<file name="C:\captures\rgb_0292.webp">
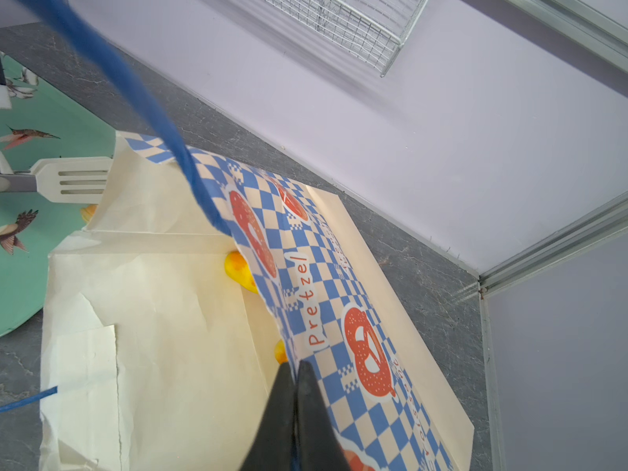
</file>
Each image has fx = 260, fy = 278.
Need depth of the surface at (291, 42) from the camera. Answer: Around 488mm
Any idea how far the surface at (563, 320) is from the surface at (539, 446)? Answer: Around 195mm
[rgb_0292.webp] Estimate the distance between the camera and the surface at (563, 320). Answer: Around 497mm
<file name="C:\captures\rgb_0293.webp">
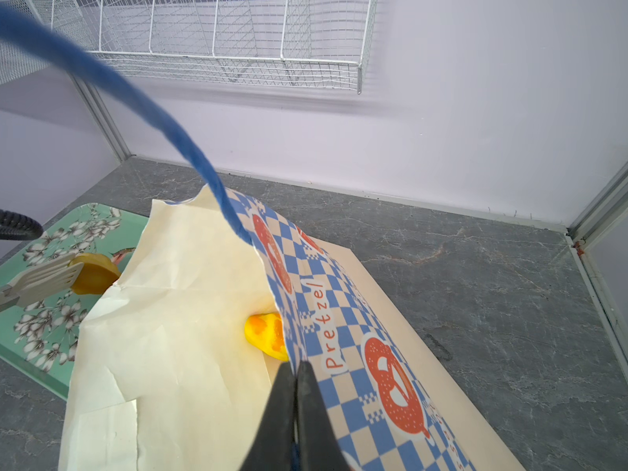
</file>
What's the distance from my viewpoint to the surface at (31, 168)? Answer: Around 593mm
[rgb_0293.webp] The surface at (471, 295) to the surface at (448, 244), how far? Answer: Around 102mm
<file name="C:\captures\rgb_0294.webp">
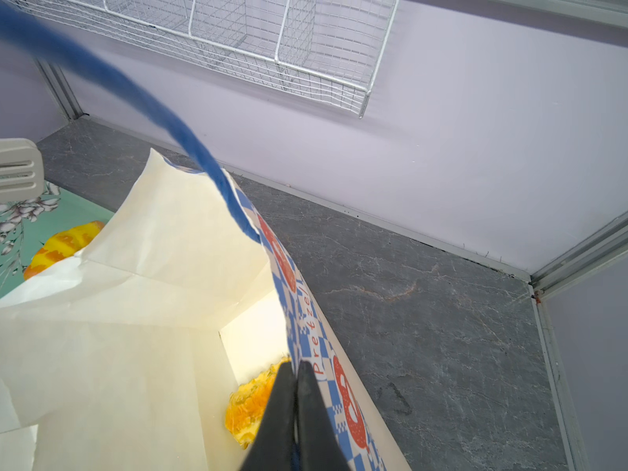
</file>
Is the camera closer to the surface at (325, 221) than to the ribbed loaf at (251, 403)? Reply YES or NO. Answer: NO
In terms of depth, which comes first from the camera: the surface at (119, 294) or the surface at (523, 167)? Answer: The surface at (119, 294)
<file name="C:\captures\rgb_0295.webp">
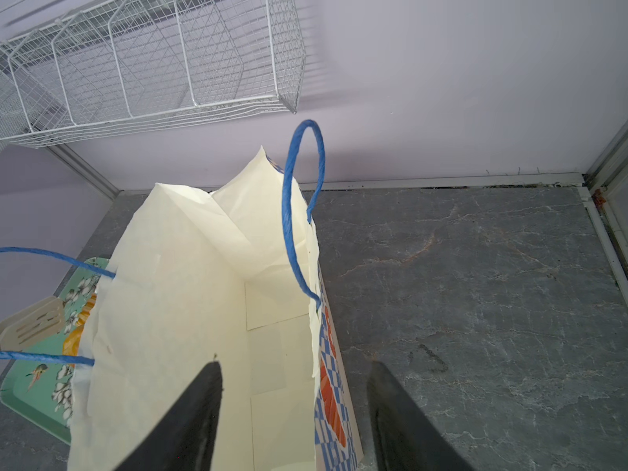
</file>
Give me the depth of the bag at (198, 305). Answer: Around 349mm
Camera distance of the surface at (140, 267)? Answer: Around 265mm
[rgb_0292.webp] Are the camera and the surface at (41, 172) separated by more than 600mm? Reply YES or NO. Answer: NO
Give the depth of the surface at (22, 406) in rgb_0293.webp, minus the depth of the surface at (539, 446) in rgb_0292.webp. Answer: -83mm
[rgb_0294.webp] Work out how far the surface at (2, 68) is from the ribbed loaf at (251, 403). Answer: Around 819mm
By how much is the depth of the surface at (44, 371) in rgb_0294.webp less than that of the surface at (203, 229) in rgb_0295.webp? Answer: 187mm
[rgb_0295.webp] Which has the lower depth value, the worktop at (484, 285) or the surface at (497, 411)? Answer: The surface at (497, 411)
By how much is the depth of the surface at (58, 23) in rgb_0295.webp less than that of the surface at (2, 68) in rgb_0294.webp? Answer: 134mm
